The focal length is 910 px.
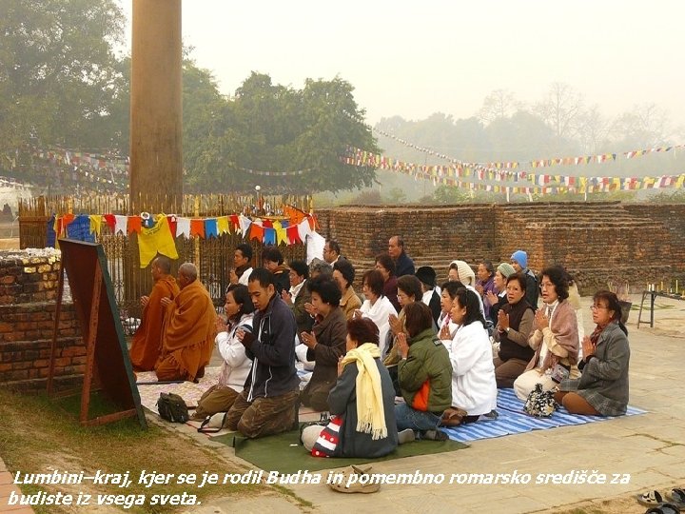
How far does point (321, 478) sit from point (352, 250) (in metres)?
13.8

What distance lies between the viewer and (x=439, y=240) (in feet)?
64.4

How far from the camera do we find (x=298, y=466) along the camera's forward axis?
19.3ft

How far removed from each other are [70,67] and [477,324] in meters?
35.2

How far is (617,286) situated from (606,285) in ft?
2.01

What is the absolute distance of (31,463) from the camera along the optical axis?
5266 millimetres

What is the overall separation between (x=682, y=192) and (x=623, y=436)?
95.5 ft

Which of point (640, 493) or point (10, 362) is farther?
point (10, 362)

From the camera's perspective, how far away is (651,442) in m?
6.70

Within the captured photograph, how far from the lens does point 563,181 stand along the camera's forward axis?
27.0 meters

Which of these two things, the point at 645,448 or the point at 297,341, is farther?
the point at 297,341

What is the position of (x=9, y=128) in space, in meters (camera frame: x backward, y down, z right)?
(-35.81, -5.03, -13.10)

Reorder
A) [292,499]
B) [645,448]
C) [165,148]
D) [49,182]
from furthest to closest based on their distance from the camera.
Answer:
1. [49,182]
2. [165,148]
3. [645,448]
4. [292,499]

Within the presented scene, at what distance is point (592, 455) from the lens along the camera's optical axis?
248 inches

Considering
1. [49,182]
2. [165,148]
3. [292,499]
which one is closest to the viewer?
[292,499]

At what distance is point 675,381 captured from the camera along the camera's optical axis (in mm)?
9086

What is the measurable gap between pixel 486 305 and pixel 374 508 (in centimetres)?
500

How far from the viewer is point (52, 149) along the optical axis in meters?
37.2

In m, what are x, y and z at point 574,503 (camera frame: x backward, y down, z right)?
(-5.33, 1.44, 1.35)

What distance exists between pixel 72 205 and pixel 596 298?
673cm

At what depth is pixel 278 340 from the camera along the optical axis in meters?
6.48

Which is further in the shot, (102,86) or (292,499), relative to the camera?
(102,86)

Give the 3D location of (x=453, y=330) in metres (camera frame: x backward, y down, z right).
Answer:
(-7.75, 0.63, 0.94)
